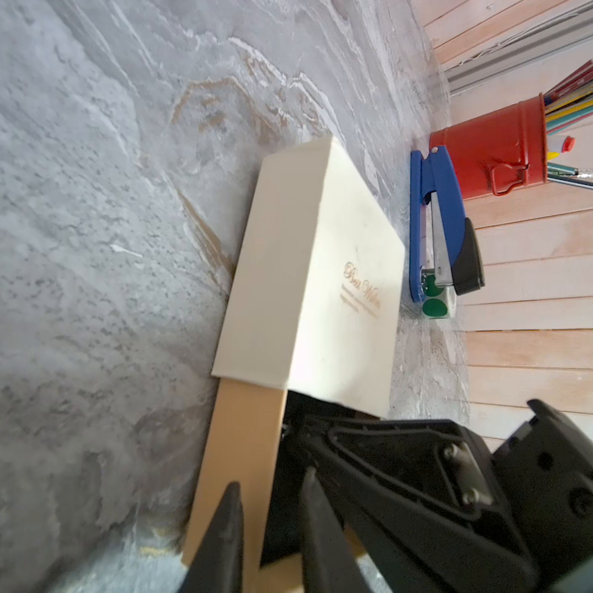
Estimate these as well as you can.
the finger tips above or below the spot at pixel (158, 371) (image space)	below
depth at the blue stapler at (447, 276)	32.2 cm
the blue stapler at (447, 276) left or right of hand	right
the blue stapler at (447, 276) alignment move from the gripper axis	17.0 cm to the right and 3.6 cm down
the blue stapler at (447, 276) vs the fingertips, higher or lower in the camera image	higher
